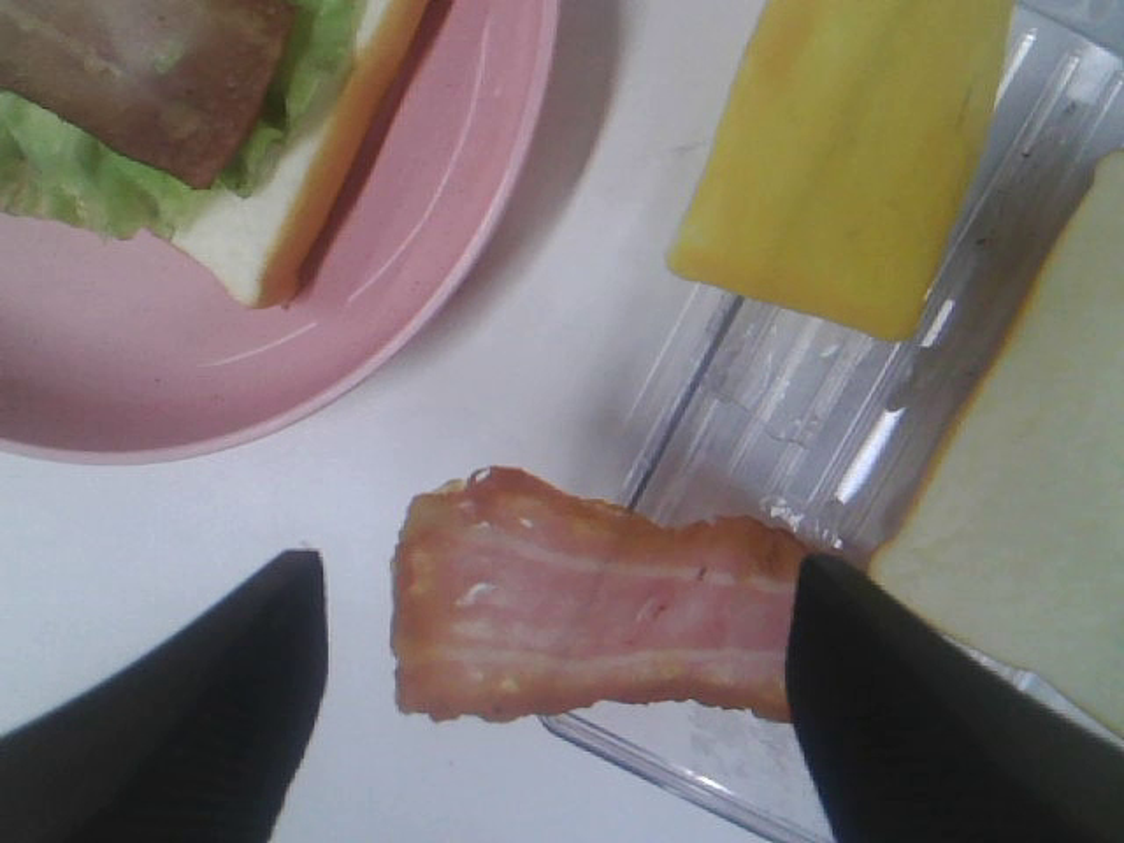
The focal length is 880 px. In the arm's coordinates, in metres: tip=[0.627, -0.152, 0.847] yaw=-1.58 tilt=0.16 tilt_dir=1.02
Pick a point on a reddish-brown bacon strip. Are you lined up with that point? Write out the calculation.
Reddish-brown bacon strip: pixel (545, 601)
Where the gripper would land: (587, 500)
Error right in the image ≈ -0.008 m
Error up in the image ≈ -0.019 m
Image right, in the arm's axes = (cos(yaw), sin(yaw)) = (cos(-1.58), sin(-1.58)) = (-0.009, -1.000)
Image up, in the arm's axes = (-sin(yaw), cos(yaw)) = (1.000, -0.009)
Move = error right × image right + error up × image up = -0.008 × (-0.009, -1.000) + (-0.019) × (1.000, -0.009) = (-0.019, 0.008) m
New position = tip + move = (0.627, -0.152) + (-0.019, 0.008) = (0.608, -0.144) m
Distance to move = √((-0.019)² + 0.008²) = 0.021 m
Lined up (within 0.02 m)? 0.021 ≥ 0.02, so no
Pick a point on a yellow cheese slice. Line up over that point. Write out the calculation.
Yellow cheese slice: pixel (856, 118)
Where the gripper would land: (587, 500)
Error right in the image ≈ 0.044 m
Error up in the image ≈ 0.067 m
Image right, in the arm's axes = (cos(yaw), sin(yaw)) = (cos(-1.58), sin(-1.58)) = (-0.009, -1.000)
Image up, in the arm's axes = (-sin(yaw), cos(yaw)) = (1.000, -0.009)
Move = error right × image right + error up × image up = 0.044 × (-0.009, -1.000) + 0.067 × (1.000, -0.009) = (0.067, -0.045) m
New position = tip + move = (0.627, -0.152) + (0.067, -0.045) = (0.694, -0.197) m
Distance to move = √(0.067² + (-0.045)²) = 0.081 m
Lined up before moving (within 0.02 m)? 0.081 ≥ 0.02, so no
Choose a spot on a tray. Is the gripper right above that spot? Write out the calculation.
Tray: pixel (801, 422)
Where the gripper would land: (587, 500)
Error right in the image ≈ 0.047 m
Error up in the image ≈ -0.004 m
Image right, in the arm's axes = (cos(yaw), sin(yaw)) = (cos(-1.58), sin(-1.58)) = (-0.009, -1.000)
Image up, in the arm's axes = (-sin(yaw), cos(yaw)) = (1.000, -0.009)
Move = error right × image right + error up × image up = 0.047 × (-0.009, -1.000) + (-0.004) × (1.000, -0.009) = (-0.004, -0.047) m
New position = tip + move = (0.627, -0.152) + (-0.004, -0.047) = (0.623, -0.199) m
Distance to move = √((-0.004)² + (-0.047)²) = 0.047 m
Lined up (within 0.02 m)? 0.047 ≥ 0.02, so no
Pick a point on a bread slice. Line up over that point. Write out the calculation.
Bread slice: pixel (252, 241)
Where the gripper would land: (587, 500)
Error right in the image ≈ -0.078 m
Error up in the image ≈ 0.040 m
Image right, in the arm's axes = (cos(yaw), sin(yaw)) = (cos(-1.58), sin(-1.58)) = (-0.009, -1.000)
Image up, in the arm's axes = (-sin(yaw), cos(yaw)) = (1.000, -0.009)
Move = error right × image right + error up × image up = -0.078 × (-0.009, -1.000) + 0.040 × (1.000, -0.009) = (0.041, 0.078) m
New position = tip + move = (0.627, -0.152) + (0.041, 0.078) = (0.668, -0.074) m
Distance to move = √(0.041² + 0.078²) = 0.088 m
Lined up before moving (within 0.02 m)? 0.088 ≥ 0.02, so no
